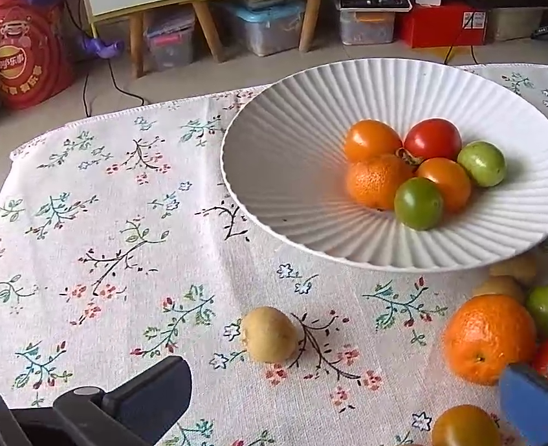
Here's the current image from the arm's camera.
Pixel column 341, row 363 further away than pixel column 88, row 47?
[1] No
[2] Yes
[1]
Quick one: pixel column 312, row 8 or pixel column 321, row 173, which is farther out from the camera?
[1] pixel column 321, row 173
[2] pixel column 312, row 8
[2]
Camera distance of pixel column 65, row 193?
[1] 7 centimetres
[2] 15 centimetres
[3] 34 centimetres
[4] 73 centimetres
[3]
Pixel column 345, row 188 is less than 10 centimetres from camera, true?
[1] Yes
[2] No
[2]
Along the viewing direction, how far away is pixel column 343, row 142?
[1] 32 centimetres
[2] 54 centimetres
[1]
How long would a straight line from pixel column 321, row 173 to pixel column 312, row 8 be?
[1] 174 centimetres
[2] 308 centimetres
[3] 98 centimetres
[3]
